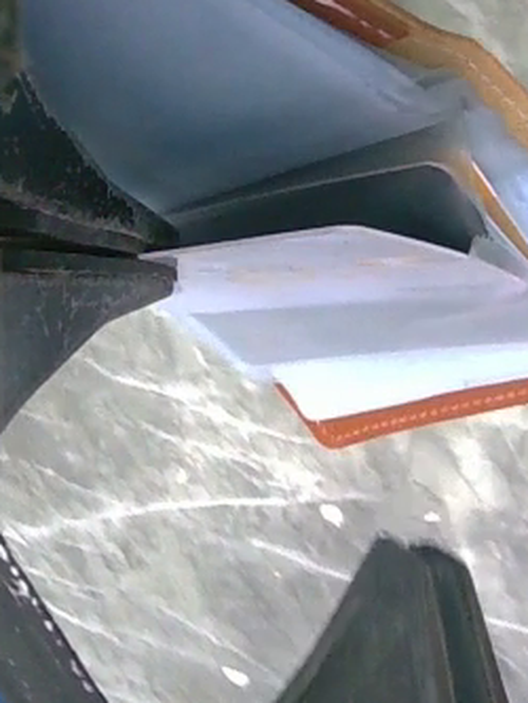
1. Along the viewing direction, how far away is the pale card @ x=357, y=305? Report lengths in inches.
6.0
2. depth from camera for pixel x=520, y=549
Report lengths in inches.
8.9
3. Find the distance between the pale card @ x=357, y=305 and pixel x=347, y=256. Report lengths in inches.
0.7
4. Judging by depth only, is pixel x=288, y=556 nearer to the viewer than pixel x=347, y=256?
nope
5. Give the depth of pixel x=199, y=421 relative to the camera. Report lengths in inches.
9.3
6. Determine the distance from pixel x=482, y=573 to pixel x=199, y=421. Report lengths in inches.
3.5
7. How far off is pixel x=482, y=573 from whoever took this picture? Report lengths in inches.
9.3
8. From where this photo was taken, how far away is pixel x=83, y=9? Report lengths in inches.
4.4
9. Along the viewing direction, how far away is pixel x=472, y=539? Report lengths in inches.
9.0
